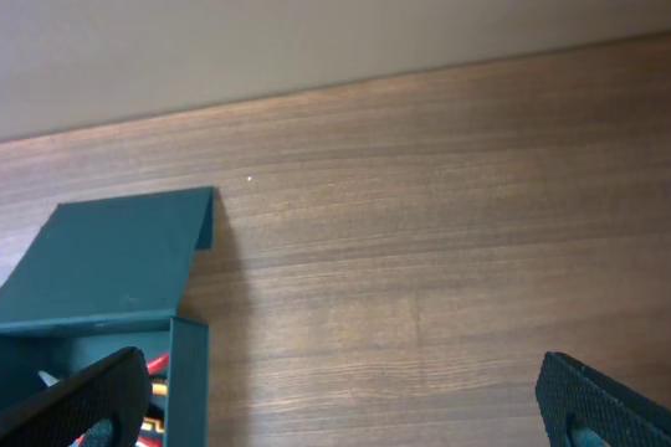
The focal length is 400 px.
Question: To set a sponge in the opposite half of the image from the lid near [101, 272], should the robot put it in the left or right half?
(1) left (2) right
Answer: (2) right

Question: After spinning the image half a turn, is the lid near [101, 272] on the right-hand side?
(1) no (2) yes
Answer: (2) yes

